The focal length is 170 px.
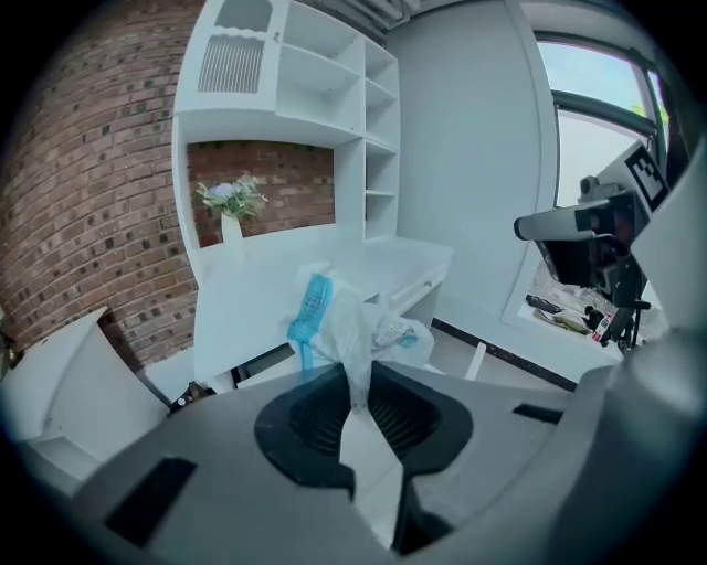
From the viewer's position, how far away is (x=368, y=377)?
0.095 m

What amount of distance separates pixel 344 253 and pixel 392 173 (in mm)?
616

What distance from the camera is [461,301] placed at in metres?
1.105

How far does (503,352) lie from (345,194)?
1538mm

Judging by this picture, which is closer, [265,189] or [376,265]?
[376,265]

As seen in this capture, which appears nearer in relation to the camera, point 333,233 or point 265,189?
point 265,189

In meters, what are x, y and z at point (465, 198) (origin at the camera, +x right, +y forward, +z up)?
(0.700, 0.874, 0.524)

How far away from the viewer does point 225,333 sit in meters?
0.257

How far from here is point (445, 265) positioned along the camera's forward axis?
2.612 ft

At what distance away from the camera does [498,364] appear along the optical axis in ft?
3.073

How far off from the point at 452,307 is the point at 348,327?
131.8 centimetres

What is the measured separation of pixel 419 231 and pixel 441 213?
0.212 meters

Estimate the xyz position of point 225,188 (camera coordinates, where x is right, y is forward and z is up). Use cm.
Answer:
(-43.7, 44.0, 31.7)

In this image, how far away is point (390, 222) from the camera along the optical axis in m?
1.003

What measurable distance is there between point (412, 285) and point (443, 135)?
1.069m

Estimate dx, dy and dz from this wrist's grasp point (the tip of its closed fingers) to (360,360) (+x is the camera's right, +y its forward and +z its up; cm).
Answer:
(-0.4, -1.4, 0.5)

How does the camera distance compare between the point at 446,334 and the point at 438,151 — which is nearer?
the point at 438,151

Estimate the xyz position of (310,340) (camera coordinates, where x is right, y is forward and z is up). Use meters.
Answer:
(-0.029, 0.104, -0.039)

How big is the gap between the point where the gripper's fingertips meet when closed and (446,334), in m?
1.445

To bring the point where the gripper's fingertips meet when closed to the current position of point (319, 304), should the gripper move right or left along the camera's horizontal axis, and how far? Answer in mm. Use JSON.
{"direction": "left", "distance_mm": 31}

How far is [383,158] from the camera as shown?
0.872 m

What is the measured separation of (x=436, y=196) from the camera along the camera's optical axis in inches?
39.54

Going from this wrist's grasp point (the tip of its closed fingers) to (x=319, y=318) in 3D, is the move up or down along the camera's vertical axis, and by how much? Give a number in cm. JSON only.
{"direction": "up", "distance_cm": 2.9}

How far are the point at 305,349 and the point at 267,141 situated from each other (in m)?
0.956

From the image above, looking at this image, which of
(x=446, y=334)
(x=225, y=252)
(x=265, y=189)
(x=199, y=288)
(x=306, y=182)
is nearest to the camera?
(x=199, y=288)

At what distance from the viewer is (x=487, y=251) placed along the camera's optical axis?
0.882 meters

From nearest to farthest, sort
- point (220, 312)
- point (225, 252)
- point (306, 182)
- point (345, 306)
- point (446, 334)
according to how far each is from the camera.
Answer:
1. point (345, 306)
2. point (220, 312)
3. point (225, 252)
4. point (306, 182)
5. point (446, 334)
